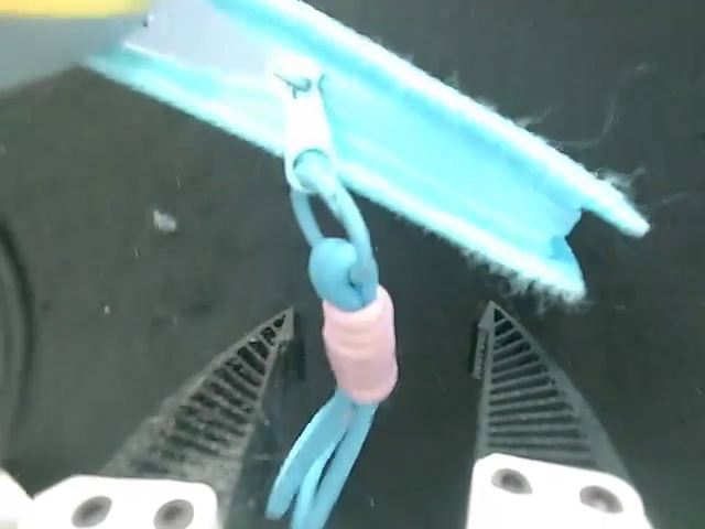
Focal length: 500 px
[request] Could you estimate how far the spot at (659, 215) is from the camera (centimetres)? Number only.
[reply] 26.1
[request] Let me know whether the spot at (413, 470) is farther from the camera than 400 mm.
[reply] No.
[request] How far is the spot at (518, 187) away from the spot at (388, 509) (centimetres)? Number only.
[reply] 14.6
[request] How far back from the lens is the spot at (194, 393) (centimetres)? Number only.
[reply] 9.6
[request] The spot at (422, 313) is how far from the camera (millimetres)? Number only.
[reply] 243
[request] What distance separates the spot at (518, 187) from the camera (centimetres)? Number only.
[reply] 12.0
